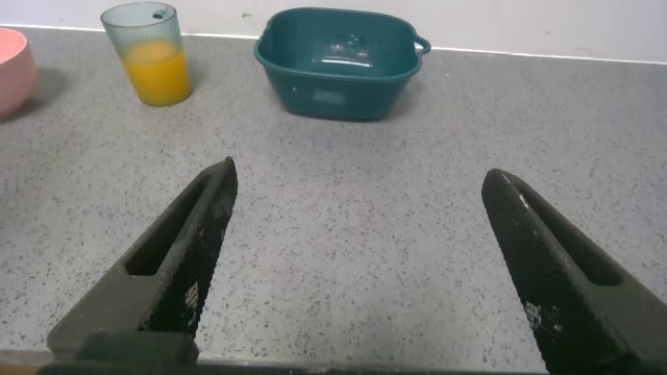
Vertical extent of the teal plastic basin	8 cm
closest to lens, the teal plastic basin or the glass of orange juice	the glass of orange juice
